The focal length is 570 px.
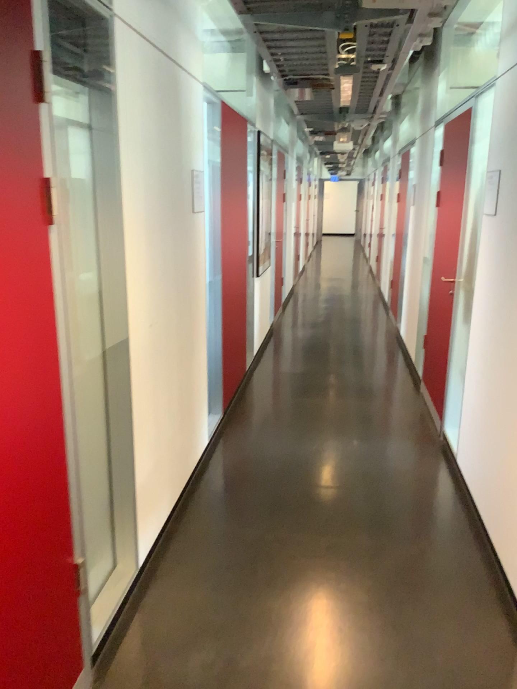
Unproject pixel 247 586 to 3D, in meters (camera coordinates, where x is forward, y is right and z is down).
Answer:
(2.37, -0.04, 1.03)

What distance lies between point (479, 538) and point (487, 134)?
2.18m

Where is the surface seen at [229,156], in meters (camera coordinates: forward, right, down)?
(3.79, -0.19, -1.20)

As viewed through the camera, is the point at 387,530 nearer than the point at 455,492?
Yes

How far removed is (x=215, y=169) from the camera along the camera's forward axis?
11.5ft

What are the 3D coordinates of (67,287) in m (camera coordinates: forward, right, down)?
(1.65, -0.55, -0.14)

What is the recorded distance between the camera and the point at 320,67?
3.31m

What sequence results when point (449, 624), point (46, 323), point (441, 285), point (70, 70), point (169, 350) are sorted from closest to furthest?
point (46, 323) < point (70, 70) < point (449, 624) < point (169, 350) < point (441, 285)

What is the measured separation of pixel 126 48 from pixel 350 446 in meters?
2.64

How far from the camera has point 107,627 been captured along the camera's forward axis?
2.12 m

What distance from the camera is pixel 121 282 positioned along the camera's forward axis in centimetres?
209

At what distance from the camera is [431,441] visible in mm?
3766

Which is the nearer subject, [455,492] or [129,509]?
[129,509]

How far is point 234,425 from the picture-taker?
400 centimetres

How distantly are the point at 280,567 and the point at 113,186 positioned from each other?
1718mm

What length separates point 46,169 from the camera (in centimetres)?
145

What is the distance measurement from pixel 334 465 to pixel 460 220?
173cm

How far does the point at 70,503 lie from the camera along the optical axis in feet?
5.38

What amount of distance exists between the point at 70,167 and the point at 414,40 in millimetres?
2023

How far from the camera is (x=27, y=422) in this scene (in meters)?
1.42

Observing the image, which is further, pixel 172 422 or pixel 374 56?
pixel 374 56

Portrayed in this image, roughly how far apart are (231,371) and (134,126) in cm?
248

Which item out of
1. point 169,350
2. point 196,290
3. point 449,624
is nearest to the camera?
point 449,624
